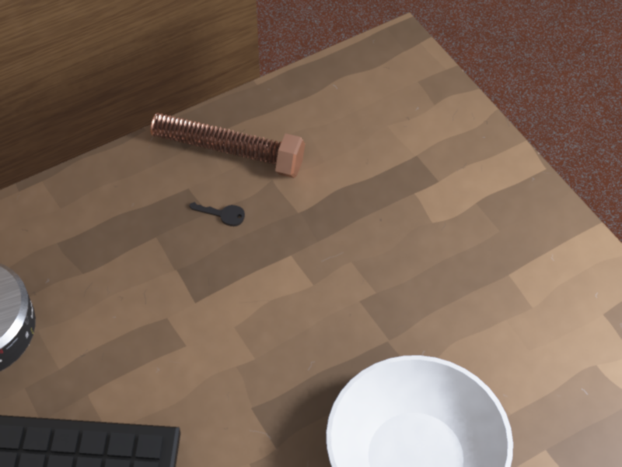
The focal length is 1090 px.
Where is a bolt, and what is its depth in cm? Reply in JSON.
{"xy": [233, 142], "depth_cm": 87.1}
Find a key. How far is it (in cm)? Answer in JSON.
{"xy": [225, 213], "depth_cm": 85.4}
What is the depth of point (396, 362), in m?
0.746
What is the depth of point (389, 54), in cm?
95.7
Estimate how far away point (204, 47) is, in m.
1.370
